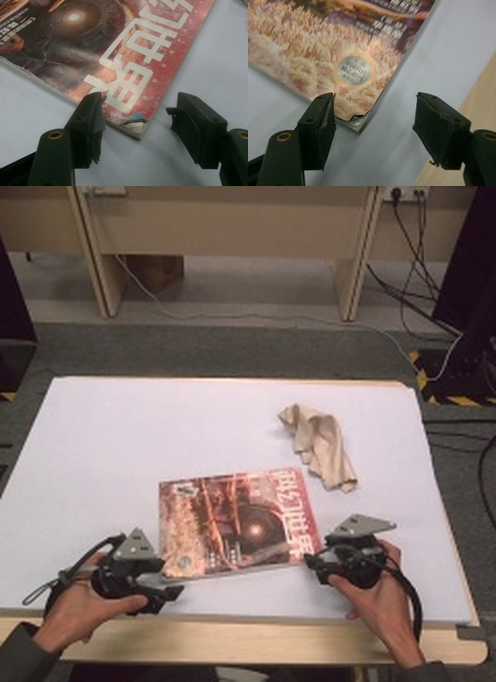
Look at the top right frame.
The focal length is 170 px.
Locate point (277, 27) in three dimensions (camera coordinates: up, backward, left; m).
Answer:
(0.051, -0.125, 0.073)

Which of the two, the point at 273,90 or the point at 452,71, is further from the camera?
the point at 452,71

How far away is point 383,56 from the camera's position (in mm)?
130

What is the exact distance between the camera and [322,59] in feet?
0.39

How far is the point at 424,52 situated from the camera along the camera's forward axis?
0.15m

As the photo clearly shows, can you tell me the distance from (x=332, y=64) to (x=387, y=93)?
0.04 meters

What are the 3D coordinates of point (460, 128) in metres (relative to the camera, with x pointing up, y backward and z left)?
(-0.013, -0.065, -0.033)

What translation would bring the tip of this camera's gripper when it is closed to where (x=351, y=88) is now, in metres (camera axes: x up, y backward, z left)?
(0.010, -0.002, 0.017)

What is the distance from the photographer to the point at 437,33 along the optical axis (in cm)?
15.7

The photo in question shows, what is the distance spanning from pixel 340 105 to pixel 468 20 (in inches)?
6.04

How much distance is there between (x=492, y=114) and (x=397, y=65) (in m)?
0.09

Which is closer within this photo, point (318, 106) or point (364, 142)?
point (318, 106)

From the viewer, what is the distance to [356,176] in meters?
0.10

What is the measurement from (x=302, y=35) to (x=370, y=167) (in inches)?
4.18

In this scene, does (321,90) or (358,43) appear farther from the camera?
(358,43)

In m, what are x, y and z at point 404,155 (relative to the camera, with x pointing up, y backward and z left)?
(-0.041, -0.111, -0.021)

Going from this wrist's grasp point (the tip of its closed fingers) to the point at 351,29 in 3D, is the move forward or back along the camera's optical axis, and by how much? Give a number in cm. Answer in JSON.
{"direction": "forward", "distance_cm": 2.1}

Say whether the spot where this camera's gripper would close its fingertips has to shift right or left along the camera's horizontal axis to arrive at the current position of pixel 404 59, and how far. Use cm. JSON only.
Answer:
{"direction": "right", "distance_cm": 2.3}

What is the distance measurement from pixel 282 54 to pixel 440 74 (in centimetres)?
12.3

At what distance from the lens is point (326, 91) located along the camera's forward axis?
0.364 feet

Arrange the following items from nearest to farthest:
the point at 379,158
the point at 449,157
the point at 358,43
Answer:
the point at 449,157 → the point at 379,158 → the point at 358,43

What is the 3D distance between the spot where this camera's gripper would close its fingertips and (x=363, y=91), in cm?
1.2

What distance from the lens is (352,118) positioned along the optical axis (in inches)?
4.31

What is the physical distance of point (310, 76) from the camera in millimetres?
115

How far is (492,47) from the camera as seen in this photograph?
162 millimetres

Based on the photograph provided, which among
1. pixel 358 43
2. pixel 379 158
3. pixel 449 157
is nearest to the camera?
pixel 449 157
